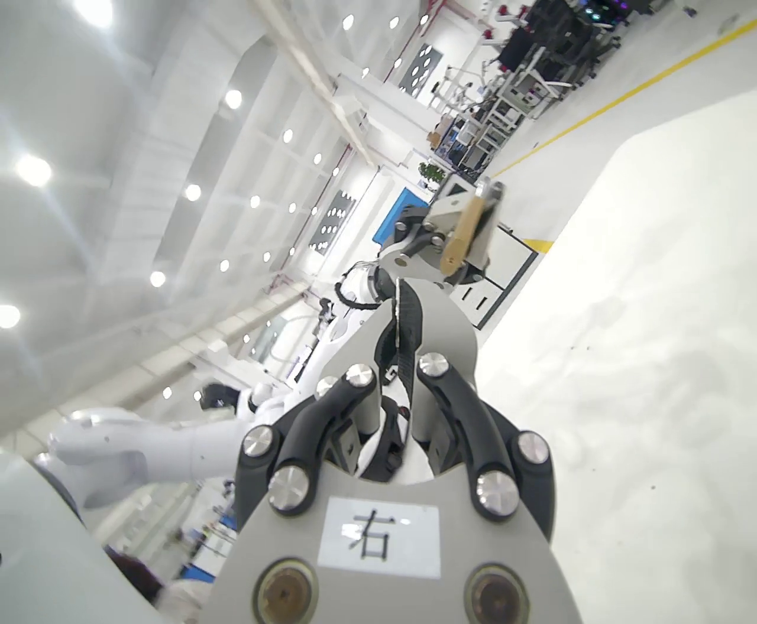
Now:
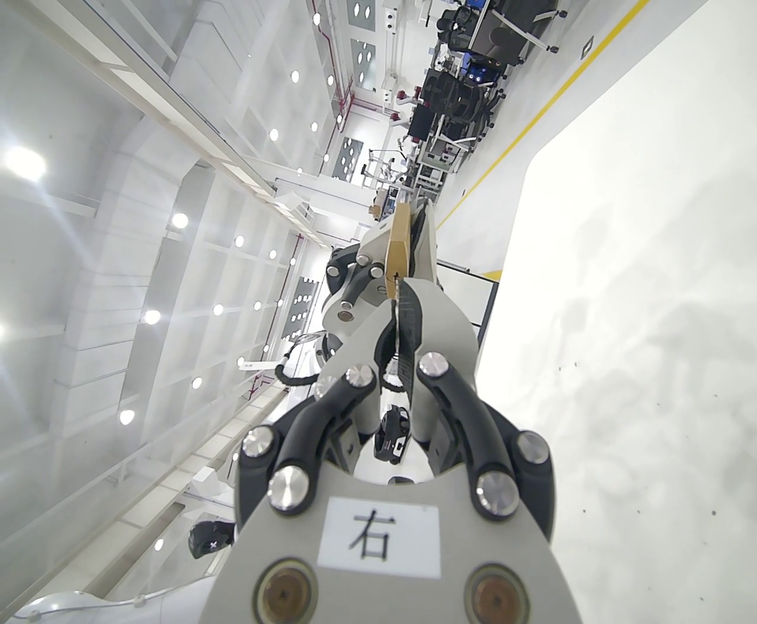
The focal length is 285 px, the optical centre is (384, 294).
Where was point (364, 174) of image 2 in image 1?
[434, 93]
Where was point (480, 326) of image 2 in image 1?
[505, 288]
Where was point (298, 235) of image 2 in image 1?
[347, 145]
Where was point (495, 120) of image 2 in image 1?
[599, 71]
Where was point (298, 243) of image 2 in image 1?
[345, 154]
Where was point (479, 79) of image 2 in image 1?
[596, 17]
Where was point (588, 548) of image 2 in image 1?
hidden
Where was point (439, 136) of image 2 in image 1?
[531, 71]
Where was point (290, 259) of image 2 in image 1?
[333, 169]
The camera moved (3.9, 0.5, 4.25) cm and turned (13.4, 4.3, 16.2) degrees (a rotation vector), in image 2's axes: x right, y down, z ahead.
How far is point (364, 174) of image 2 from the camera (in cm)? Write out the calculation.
Match in image 1: (434, 93)
Lens distortion: small
Without the rotation = (434, 93) rotated by (-13.4, -4.3, -16.2) degrees = (366, 178)
Disparity in y = 178 − 174 = 4 px, too small to triangulate
Depth ≈ 620.5 cm
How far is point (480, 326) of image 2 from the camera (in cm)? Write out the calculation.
Match in image 1: (505, 288)
Lens distortion: small
Without the rotation = (505, 288) rotated by (-13.4, -4.3, -16.2) degrees = (485, 324)
Disparity in x = 485 − 480 = 5 px, too small to triangulate
Depth ≈ 221.5 cm
